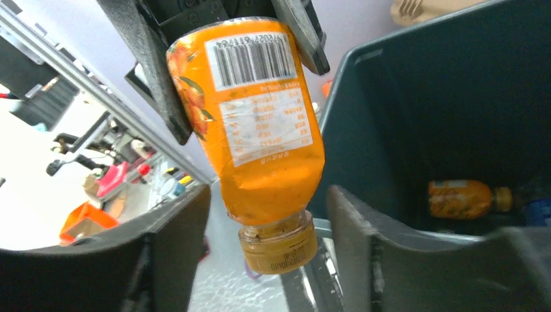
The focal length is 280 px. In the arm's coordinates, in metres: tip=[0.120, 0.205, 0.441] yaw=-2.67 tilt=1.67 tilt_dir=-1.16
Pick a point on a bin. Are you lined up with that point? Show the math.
Bin: at (436, 115)
Where the gripper would land, going straight down: (269, 190)
Offset right in the picture ~ 0.136 m
Offset up in the picture ~ 0.243 m
Picture right, in the arm's axes = (cos(yaw), sin(yaw)) = (cos(-2.67), sin(-2.67)) = (-0.891, -0.454)
Picture up, in the arm's axes = (-sin(yaw), cos(yaw)) = (0.454, -0.891)
Move = offset right * picture right + offset up * picture up = 0.136 * (-0.891, -0.454) + 0.243 * (0.454, -0.891) = (-0.011, -0.278) m
New position = tip + move = (0.120, 0.205) + (-0.011, -0.278) = (0.109, -0.073) m
Distance to move = sqrt((-0.011)**2 + (-0.278)**2) = 0.278 m
Lined up (within 0.02 m)? 0.278 >= 0.02, so no
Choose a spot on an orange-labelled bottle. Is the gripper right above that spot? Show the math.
Orange-labelled bottle: at (234, 61)
Where the gripper would land, going straight down: (269, 190)
Offset right in the picture ~ 0.023 m, after correcting for the viewing angle (in raw pixels, the point is left of the landing spot)
Offset up in the picture ~ 0.012 m
Picture right, in the arm's axes = (cos(yaw), sin(yaw)) = (cos(-2.67), sin(-2.67)) = (-0.891, -0.454)
Picture up, in the arm's axes = (-sin(yaw), cos(yaw)) = (0.454, -0.891)
Move = offset right * picture right + offset up * picture up = 0.023 * (-0.891, -0.454) + 0.012 * (0.454, -0.891) = (-0.015, -0.021) m
New position = tip + move = (0.120, 0.205) + (-0.015, -0.021) = (0.105, 0.184) m
Distance to move = sqrt((-0.015)**2 + (-0.021)**2) = 0.026 m
Lined up (within 0.02 m)? 0.026 >= 0.02, so no
